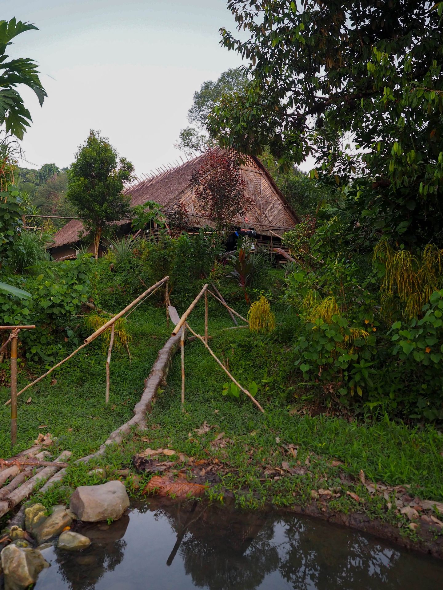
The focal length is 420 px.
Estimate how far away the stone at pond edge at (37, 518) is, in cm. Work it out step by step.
Opposite edges: (25, 528), (47, 510)
Actual size ≈ 20.1 cm
Size in pixels = √((47 − 25)² + (528 − 510)²) = 28 px
Depth = focal length × actual size / size in pixels = 420 × 20.1 / 28 = 301.5 cm
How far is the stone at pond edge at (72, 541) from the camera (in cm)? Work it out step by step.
Opposite edges: (59, 535), (89, 545)
Actual size ≈ 21.6 cm
Size in pixels = √((89 − 59)² + (545 − 535)²) = 32 px
Depth = focal length × actual size / size in pixels = 420 × 21.6 / 32 = 283.5 cm
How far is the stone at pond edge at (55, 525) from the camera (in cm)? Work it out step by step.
Opposite edges: (69, 510), (37, 544)
Actual size ≈ 32.3 cm
Size in pixels = √((69 − 37)² + (544 − 510)²) = 47 px
Depth = focal length × actual size / size in pixels = 420 × 32.3 / 47 = 288.6 cm
